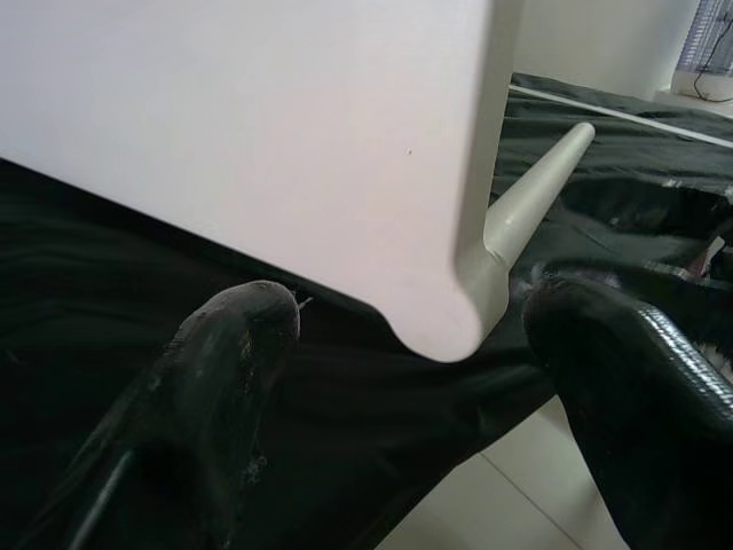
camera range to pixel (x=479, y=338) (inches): 8.5
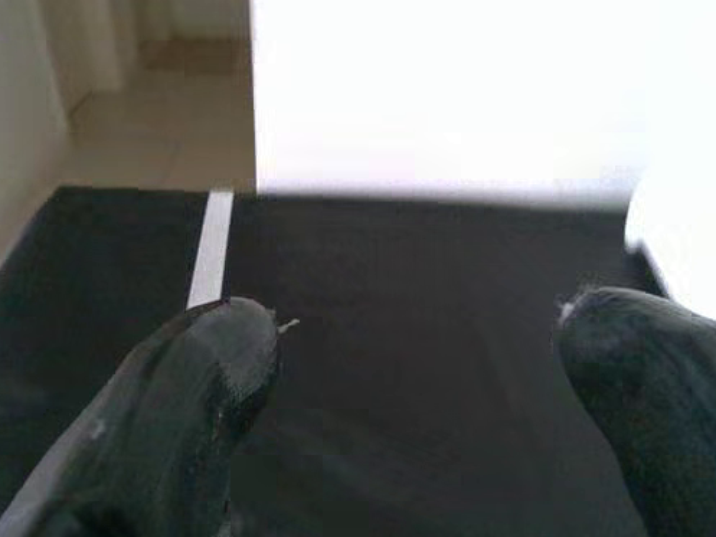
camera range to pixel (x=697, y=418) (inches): 2.6
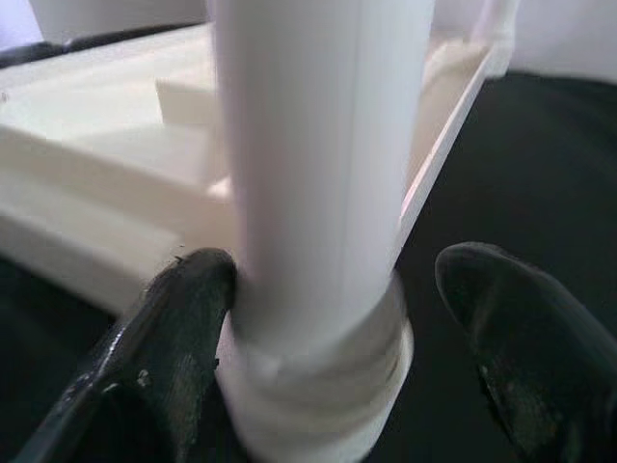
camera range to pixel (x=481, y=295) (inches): 3.2
